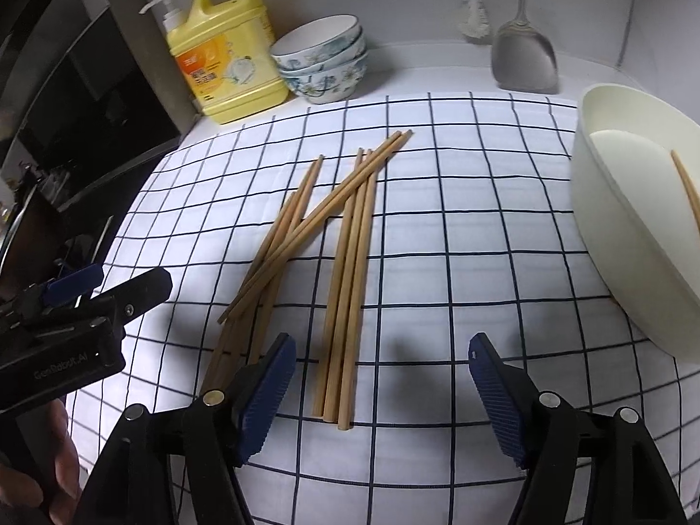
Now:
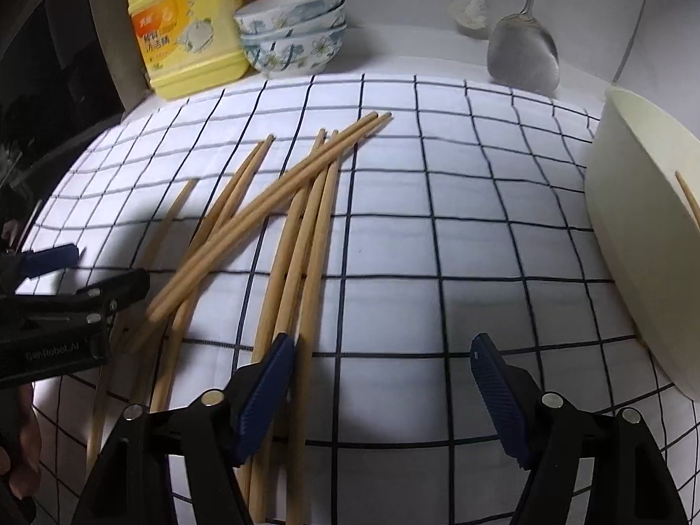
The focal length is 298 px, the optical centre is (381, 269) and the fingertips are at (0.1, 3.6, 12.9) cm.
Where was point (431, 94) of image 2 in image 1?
[443, 109]
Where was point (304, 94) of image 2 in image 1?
[341, 118]
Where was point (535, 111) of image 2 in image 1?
[532, 111]
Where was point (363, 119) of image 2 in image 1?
[391, 138]
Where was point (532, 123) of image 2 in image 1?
[530, 123]
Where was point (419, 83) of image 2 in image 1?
[433, 100]
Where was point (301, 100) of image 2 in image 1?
[340, 124]
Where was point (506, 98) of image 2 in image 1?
[507, 103]
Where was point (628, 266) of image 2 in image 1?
[599, 241]
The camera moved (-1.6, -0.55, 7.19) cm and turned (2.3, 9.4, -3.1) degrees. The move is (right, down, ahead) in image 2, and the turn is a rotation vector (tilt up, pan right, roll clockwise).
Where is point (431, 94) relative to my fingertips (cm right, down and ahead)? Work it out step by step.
Match in image 1: (443, 109)
Lens distortion: noticeable, but triangulation still works here
Corrected for the turn = (443, 109) rotated by (-2.3, -9.4, 3.1) degrees = (400, 130)
Parallax in y = 130 - 94 = 36 px
Pixels from centre = 130 - 269 = -139 px
Depth = (focal length · move down - pixels from centre · move ahead) / parallax = (298 · (-0.55) - (-139) · 7.19) / 36 = (-163.9 - (-999.41)) / 36 = 835.51 / 36 = 23.2 cm
Right of the camera ≈ 4.4 cm
Down from the camera ≈ -15.7 cm
Offset = (right, down, depth) - fingertips = (4.4, -15.7, 23.2) - (0.1, 3.6, 12.9) = (4.3, -19.3, 10.3) cm
Between the fingers? no
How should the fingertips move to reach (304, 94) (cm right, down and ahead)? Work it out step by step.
Match in image 1: (341, 118)
Lens distortion: too large to triangulate
Estimated depth ≈ 22.5 cm
Right of the camera ≈ -6.9 cm
Down from the camera ≈ -15.5 cm
Offset = (right, down, depth) - fingertips = (-6.9, -15.5, 22.5) - (0.1, 3.6, 12.9) = (-7.0, -19.1, 9.6) cm
Between the fingers? no
